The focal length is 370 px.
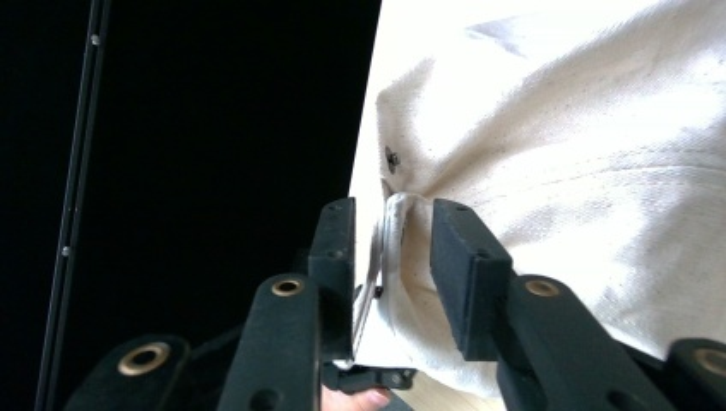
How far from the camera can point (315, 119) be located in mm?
1213

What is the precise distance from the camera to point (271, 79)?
112.7cm

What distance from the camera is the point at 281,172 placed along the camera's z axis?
3.891 ft

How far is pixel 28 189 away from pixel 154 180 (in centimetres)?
27.3

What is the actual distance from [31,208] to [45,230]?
6.1 cm

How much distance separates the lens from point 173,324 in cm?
109.4

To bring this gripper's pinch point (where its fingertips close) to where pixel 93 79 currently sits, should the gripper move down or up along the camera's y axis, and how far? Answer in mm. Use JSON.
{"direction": "up", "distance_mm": 322}

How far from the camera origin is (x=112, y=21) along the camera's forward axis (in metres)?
0.932

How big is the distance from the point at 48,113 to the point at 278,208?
0.622 metres

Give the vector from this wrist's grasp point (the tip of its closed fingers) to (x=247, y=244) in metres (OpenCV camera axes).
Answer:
(-0.368, 0.115, 1.052)

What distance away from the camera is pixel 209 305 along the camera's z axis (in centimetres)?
113.7

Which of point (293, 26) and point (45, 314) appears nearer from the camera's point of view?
point (45, 314)

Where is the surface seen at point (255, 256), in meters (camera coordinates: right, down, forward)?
(-0.338, 0.162, 1.185)

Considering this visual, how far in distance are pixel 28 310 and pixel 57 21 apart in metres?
0.715

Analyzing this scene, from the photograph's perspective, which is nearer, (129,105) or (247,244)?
(129,105)

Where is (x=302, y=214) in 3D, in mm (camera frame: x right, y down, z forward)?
(-200, 33, 1241)

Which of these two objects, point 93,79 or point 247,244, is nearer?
point 93,79

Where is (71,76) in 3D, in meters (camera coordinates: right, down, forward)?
(-0.719, -0.319, 0.912)

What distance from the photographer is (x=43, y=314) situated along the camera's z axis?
0.944 metres

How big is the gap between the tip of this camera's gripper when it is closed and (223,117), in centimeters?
108.5

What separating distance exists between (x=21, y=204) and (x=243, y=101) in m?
0.602

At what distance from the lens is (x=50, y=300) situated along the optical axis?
37.23 inches

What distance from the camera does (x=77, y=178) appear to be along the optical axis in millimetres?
941
